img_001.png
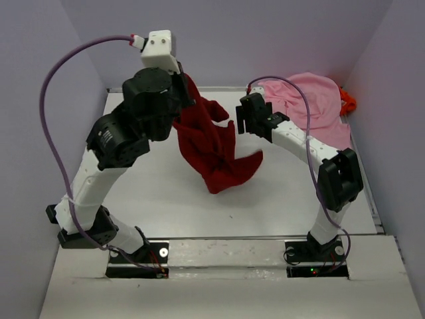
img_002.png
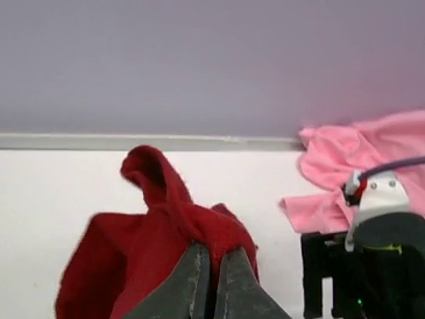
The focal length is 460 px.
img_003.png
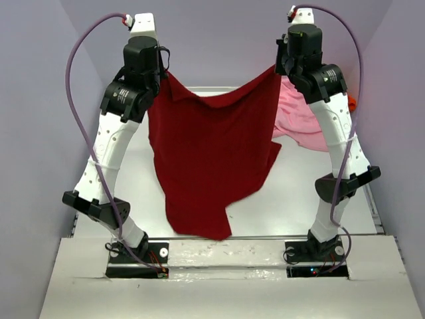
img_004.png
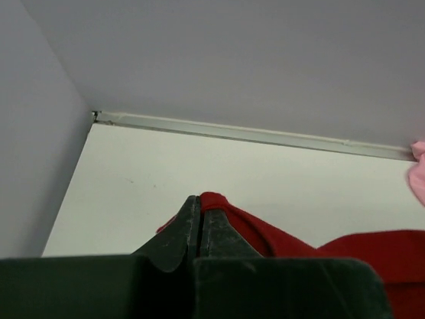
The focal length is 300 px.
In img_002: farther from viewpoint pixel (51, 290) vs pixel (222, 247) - Pixel (51, 290)
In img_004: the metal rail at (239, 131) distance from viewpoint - 69.4 cm
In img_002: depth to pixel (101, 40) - 67.5 cm
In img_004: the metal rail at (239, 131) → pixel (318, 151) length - 18.2 cm
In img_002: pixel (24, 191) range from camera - 73.0 cm
